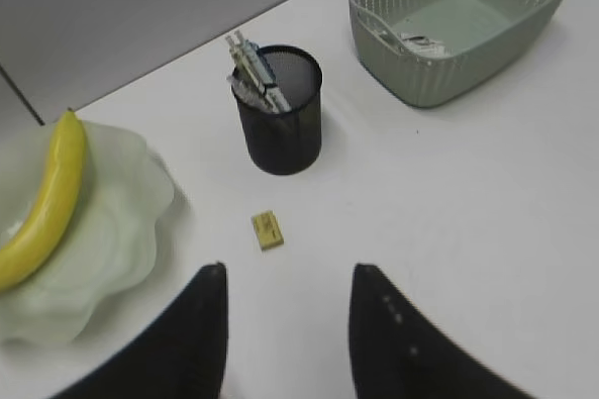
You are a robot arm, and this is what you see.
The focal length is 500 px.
Toward the ruffled pale green plate @ (106,253): must the pen holder @ (283,141) shift left or right in the frame? Format: JSON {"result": "left"}
Will moving the gripper forward by 50 centimeters undershoot the ruffled pale green plate @ (106,253) at the fingertips? Format: JSON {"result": false}
Starting at the pen holder @ (283,141) in the picture, would you move down or up to reach the small yellowish eraser? Format: JSON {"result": "down"}
Is the small yellowish eraser to the left or right of the ruffled pale green plate @ (106,253) in the image? Format: JSON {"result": "right"}
